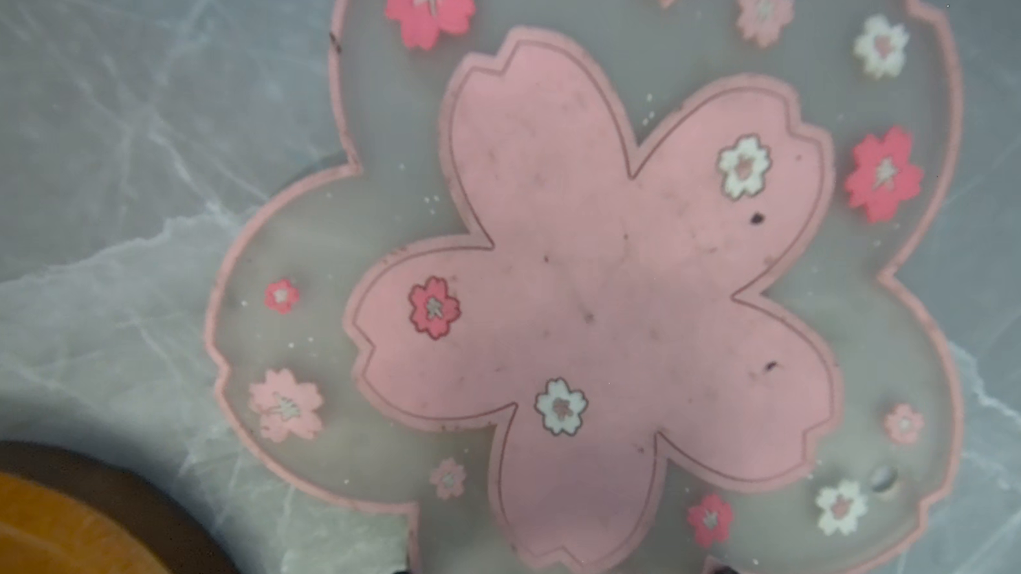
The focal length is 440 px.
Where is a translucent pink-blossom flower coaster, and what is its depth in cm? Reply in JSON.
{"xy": [570, 332], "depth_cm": 9.0}
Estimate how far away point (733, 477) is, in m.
0.09
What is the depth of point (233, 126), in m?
0.09
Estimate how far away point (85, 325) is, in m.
0.09
